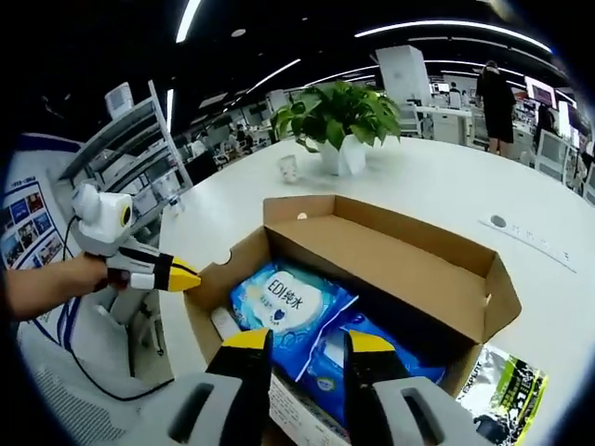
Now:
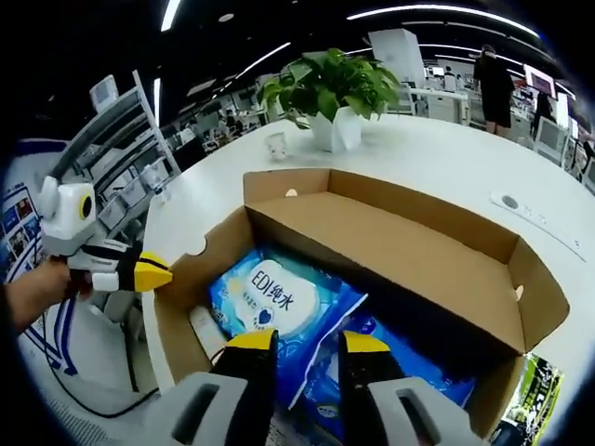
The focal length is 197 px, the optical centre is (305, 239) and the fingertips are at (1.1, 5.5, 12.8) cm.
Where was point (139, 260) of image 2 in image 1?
[172, 265]
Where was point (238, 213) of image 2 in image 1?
[258, 232]
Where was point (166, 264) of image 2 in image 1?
[195, 270]
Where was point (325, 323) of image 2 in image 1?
[325, 317]
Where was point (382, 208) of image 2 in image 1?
[378, 230]
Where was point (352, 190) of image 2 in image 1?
[354, 214]
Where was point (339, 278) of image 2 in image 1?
[338, 284]
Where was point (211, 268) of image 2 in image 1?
[233, 276]
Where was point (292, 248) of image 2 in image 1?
[302, 262]
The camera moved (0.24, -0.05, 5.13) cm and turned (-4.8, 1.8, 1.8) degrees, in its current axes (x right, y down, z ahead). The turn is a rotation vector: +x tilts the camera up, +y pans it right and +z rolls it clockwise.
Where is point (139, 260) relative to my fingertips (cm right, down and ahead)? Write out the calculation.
In image 1: (172, 265)
Lens distortion: too large to triangulate
Estimated depth ≈ 16.0 cm
Right of the camera ≈ -18.5 cm
Down from the camera ≈ 2.4 cm
Offset = (right, down, depth) − fingertips = (-18.5, 2.4, 16.0) − (1.1, 5.5, 12.8) = (-19.6, -3.1, 3.2) cm
Would closing now pinch that exact spot? no
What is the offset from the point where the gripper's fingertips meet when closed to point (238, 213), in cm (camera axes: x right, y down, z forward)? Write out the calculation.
In image 1: (258, 232)
Lens distortion: too large to triangulate
Estimated depth ≈ 22.3 cm
Right of the camera ≈ -8.0 cm
Down from the camera ≈ -3.1 cm
Offset = (right, down, depth) − fingertips = (-8.0, -3.1, 22.3) − (1.1, 5.5, 12.8) = (-9.1, -8.6, 9.5) cm
Would closing now pinch that exact spot? no
